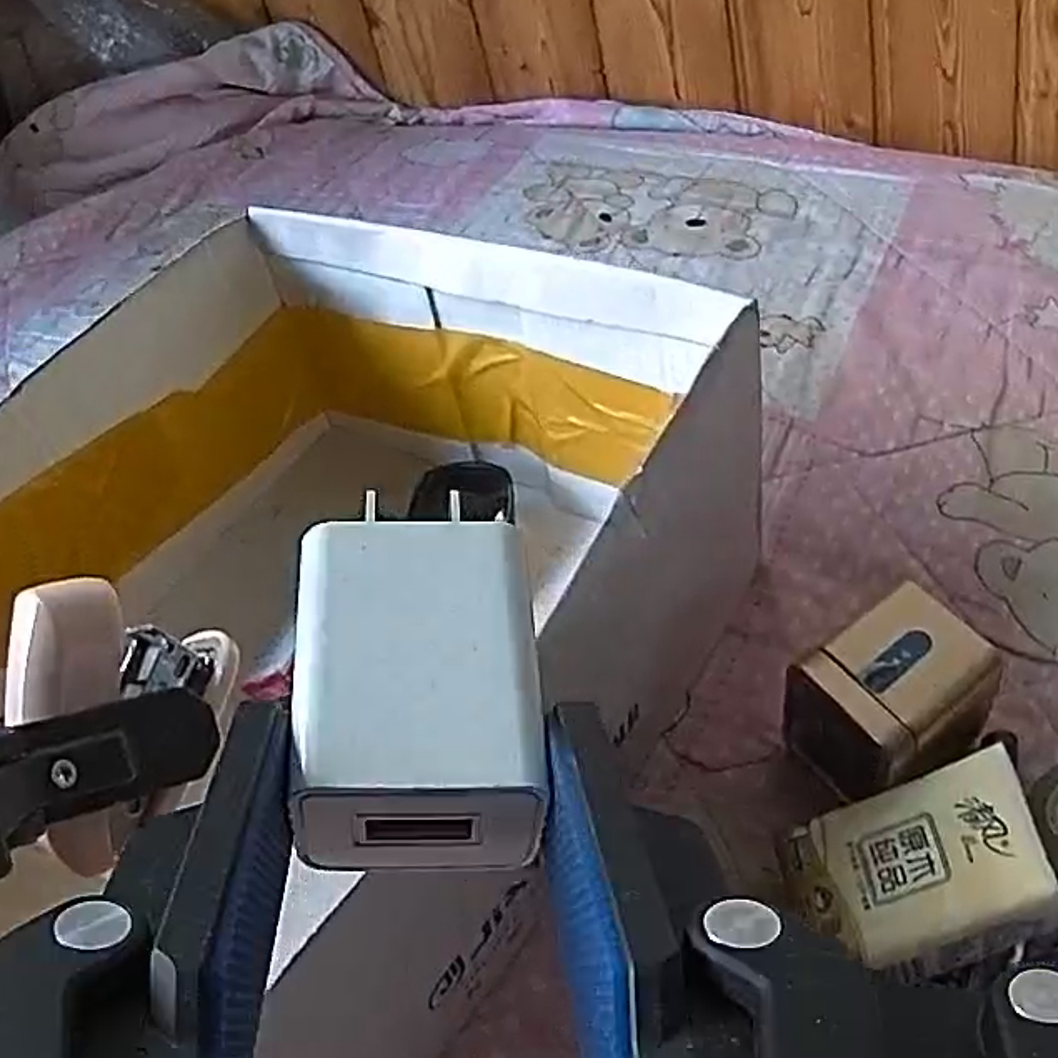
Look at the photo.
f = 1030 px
[request] From the white box @ (297, 362) to the white charger @ (417, 685): what is the 3D move in camera-relative left/right, up/down and forward/back?
[reply] 53 millimetres right, 72 millimetres down and 340 millimetres back.
[request] Is the white charger less than 10 millimetres wide from edge to edge? True or false?
[reply] False.
